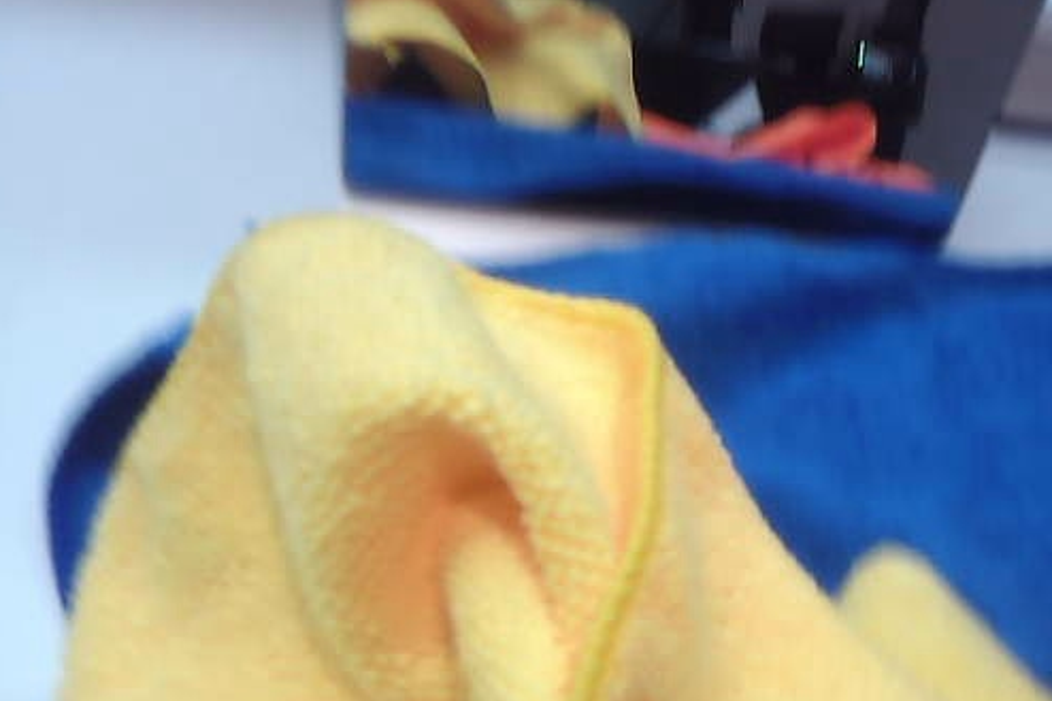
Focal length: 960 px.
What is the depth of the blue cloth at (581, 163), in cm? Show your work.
Real size ≈ 19.4 cm
Edge pixels: (344, 140), (957, 200)
Size in the image = √((957 - 344)² + (200 - 140)²) = 616 px
Distance from the camera = focal length × real size / size in the image = 960 × 19.4 / 616 = 30.2 cm
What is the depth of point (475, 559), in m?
0.121
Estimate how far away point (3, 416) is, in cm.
20.2
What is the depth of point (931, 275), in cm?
29.9
